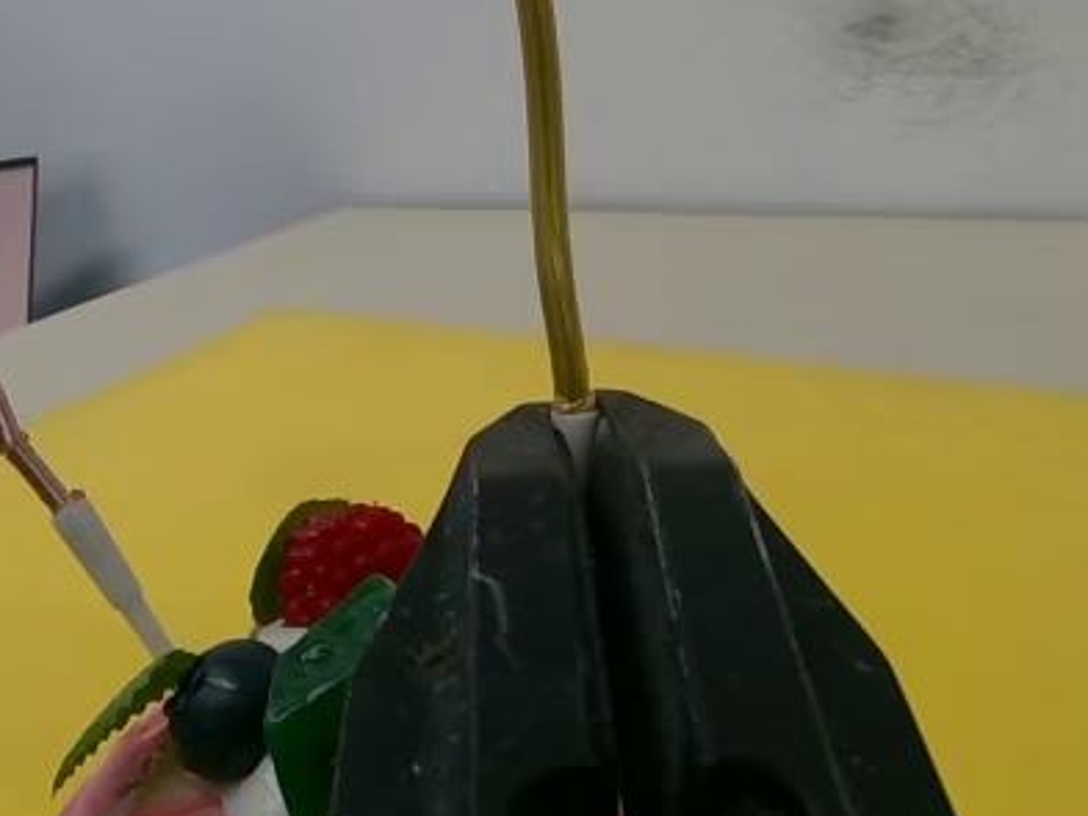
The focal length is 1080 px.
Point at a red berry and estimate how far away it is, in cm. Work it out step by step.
Pixel: (358, 543)
Edges: (277, 590), (411, 523)
Size in pixels = √((411 − 277)² + (590 − 523)²) = 150 px
Actual size ≈ 1.8 cm
Distance = focal length × actual size ÷ size in pixels = 1080 × 1.8 ÷ 150 = 13.0 cm
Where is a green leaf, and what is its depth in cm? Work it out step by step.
Pixel: (161, 676)
Edges: (54, 782), (185, 651)
Size in pixels = √((185 − 54)² + (782 − 651)²) = 185 px
Actual size ≈ 2.3 cm
Distance = focal length × actual size ÷ size in pixels = 1080 × 2.3 ÷ 185 = 13.4 cm
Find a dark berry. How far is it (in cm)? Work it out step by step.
Pixel: (217, 709)
Edges: (209, 778), (226, 643)
Size in pixels = √((226 − 209)² + (778 − 643)²) = 136 px
Actual size ≈ 1.4 cm
Distance = focal length × actual size ÷ size in pixels = 1080 × 1.4 ÷ 136 = 11.1 cm
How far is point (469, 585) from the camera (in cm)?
7.0
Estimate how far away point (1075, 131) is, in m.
0.560
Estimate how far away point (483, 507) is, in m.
0.077
